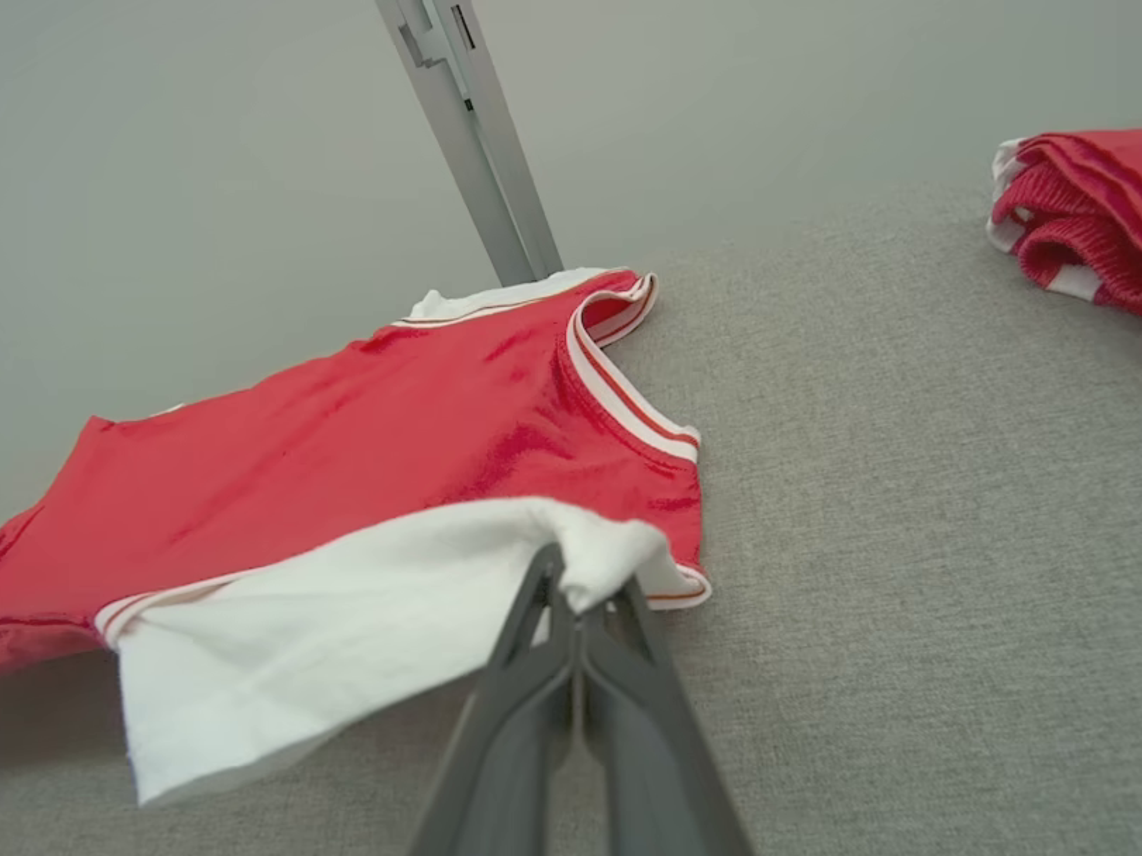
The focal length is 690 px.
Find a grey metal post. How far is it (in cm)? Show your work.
Location: (469, 133)
Edges: (440, 147), (510, 118)
Apparent size = sqrt((510 - 440)^2 + (147 - 118)^2) = 76 px
Real size: about 7.6 cm
Depth = focal length * real size / apparent size = 690 * 7.6 / 76 = 69.0 cm
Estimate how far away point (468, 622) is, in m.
0.12
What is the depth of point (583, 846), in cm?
18.9
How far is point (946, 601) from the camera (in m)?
0.20
